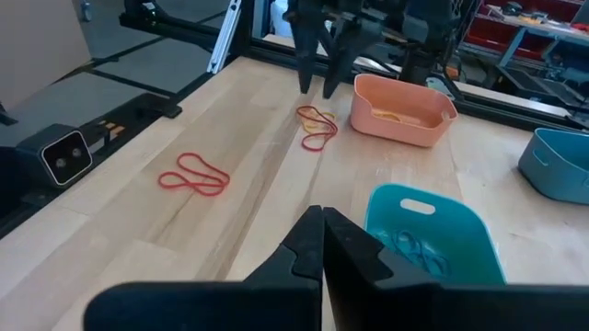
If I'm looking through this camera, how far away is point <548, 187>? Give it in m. Approx. 0.40 meters
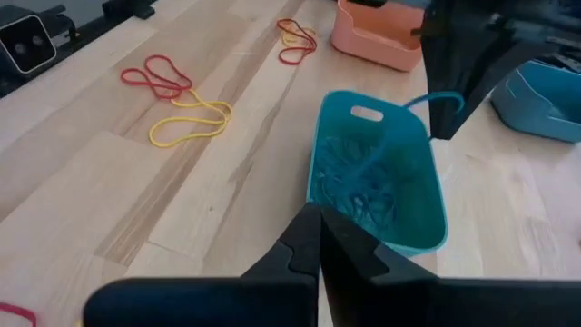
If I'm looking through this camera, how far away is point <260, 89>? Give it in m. Approx. 0.35 meters
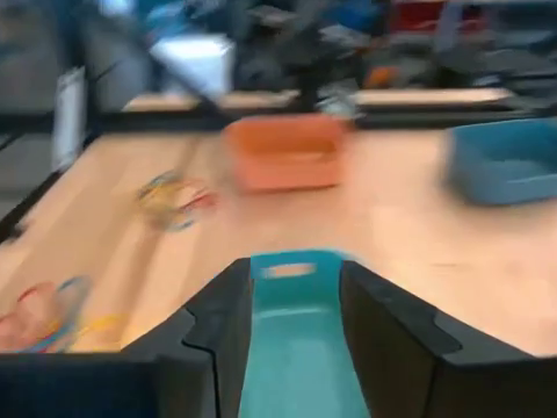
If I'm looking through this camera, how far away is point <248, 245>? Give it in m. Approx. 0.40 meters
